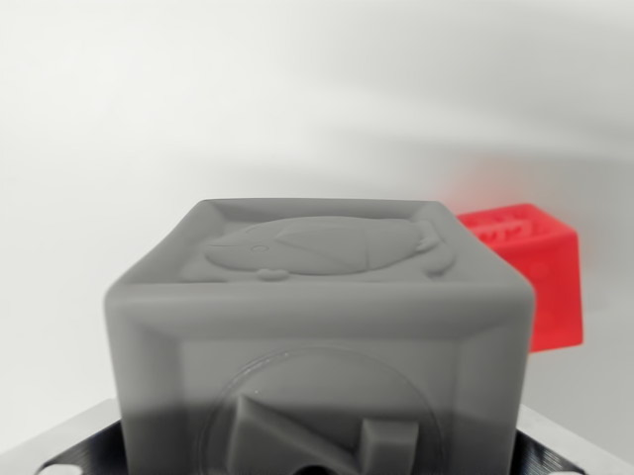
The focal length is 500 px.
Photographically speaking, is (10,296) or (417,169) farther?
(10,296)

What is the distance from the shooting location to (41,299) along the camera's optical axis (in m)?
0.274

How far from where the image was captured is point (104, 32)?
0.236 m

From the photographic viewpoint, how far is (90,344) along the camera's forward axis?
0.924ft

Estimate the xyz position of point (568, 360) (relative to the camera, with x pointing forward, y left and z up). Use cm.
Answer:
(28.2, -13.6, -6.8)

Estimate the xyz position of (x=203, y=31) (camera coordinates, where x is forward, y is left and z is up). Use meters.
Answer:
(0.236, 0.056, 0.097)

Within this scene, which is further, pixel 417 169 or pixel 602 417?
pixel 602 417

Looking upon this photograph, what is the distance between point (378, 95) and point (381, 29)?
0.097ft

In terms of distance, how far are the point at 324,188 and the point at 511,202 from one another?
96 mm

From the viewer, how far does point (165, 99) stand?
0.801 feet

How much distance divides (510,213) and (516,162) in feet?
0.084

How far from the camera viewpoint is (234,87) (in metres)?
0.243

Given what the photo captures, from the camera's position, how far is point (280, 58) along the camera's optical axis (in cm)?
23.9

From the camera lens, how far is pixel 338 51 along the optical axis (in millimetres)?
238

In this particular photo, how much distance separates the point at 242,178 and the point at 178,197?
0.034 m

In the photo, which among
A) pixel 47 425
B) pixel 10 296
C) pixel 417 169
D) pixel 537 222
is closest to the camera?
pixel 537 222

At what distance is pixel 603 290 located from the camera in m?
0.270

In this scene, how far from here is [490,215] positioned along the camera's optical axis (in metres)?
0.251

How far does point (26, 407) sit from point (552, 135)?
12.77 inches

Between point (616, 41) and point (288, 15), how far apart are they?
0.502 ft

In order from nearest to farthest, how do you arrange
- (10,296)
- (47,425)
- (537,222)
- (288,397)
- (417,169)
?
(288,397)
(537,222)
(417,169)
(10,296)
(47,425)

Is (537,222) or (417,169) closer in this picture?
(537,222)

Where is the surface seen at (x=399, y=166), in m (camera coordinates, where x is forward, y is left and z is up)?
(0.252, -0.038, 0.036)
